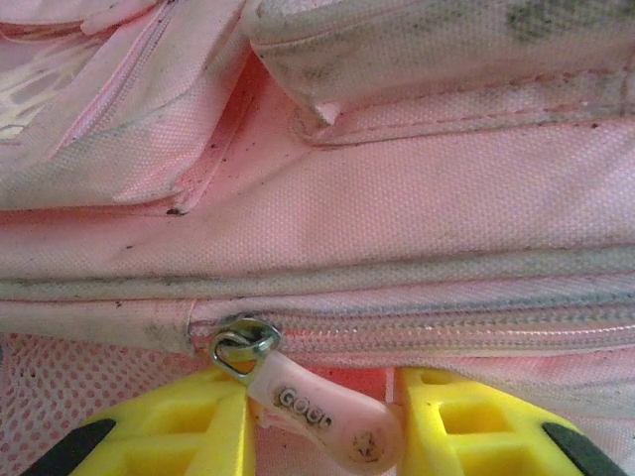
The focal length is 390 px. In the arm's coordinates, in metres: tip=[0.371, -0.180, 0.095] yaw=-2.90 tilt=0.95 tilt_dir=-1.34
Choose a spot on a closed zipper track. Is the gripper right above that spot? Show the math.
Closed zipper track: pixel (446, 331)
Spot straight below the gripper: (321, 383)
Gap right in the image ≈ 0.022 m
Gap up in the image ≈ 0.005 m
Image right, in the arm's axes = (cos(yaw), sin(yaw)) = (cos(-2.90), sin(-2.90)) = (-0.971, -0.239)
Image up, in the arm's axes = (-sin(yaw), cos(yaw)) = (0.239, -0.971)
Move = gap right * image right + gap up * image up = 0.022 * (-0.971, -0.239) + 0.005 * (0.239, -0.971) = (-0.020, -0.010) m
Goal = tip + move = (0.371, -0.180) + (-0.020, -0.010) = (0.351, -0.190) m
Distance to move = sqrt((-0.020)^2 + (-0.010)^2) = 0.022 m
Lined up (within 0.02 m)? 0.022 >= 0.02, so no
